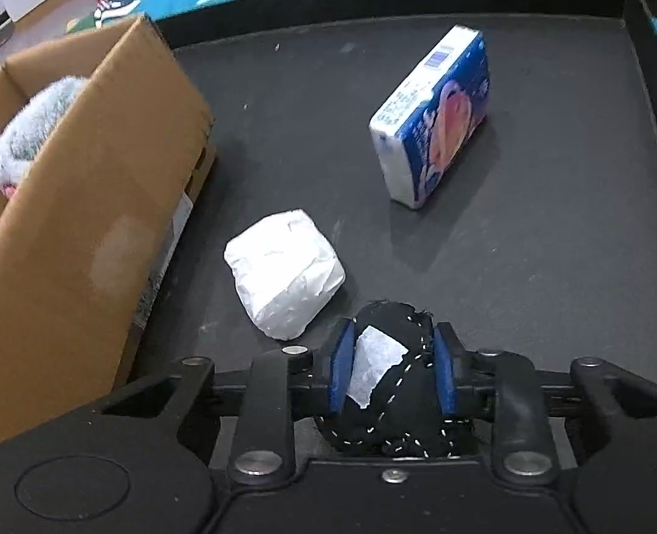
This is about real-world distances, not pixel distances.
[request] Determine the distance from pixel (410, 243) to pixel (135, 40). Round it.
[reply] I get 6 in.
[request] i need the depth for pixel (260, 253)
Round it.
[reply] The camera is 7 in from pixel (260, 253).
[request] Guess how far pixel (460, 132) is from the lens. Round it.
[reply] I'd estimate 8 in.
